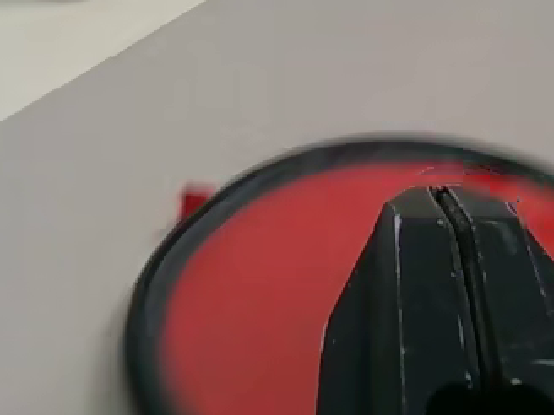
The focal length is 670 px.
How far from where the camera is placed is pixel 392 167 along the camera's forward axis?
29.2cm

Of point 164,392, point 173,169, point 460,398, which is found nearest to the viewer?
point 460,398

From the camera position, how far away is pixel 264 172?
301 mm

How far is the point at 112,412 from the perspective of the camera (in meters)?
0.235

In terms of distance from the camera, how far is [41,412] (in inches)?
9.51

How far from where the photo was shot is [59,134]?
38.8cm

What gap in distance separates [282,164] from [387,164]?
47 millimetres

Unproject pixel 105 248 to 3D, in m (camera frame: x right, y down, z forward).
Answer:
(-0.072, 0.017, 0.302)

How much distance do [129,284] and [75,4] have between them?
0.353 metres

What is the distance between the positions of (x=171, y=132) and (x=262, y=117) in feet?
0.162

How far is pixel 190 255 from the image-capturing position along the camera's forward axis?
0.884 feet

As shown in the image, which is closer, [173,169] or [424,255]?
[424,255]

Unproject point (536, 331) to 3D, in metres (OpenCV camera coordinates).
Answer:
(0.025, 0.012, 0.063)

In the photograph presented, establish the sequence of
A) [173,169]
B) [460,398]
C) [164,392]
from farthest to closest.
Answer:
[173,169] > [164,392] > [460,398]

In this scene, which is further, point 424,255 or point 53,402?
point 53,402

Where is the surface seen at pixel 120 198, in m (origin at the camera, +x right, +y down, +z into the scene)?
(-0.072, -0.005, 0.329)

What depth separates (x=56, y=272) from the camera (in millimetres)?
296

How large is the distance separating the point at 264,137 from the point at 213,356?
149 millimetres

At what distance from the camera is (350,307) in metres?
0.073

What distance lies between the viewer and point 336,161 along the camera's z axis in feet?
0.988

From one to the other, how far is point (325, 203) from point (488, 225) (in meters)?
0.206

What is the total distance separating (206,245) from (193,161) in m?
0.082
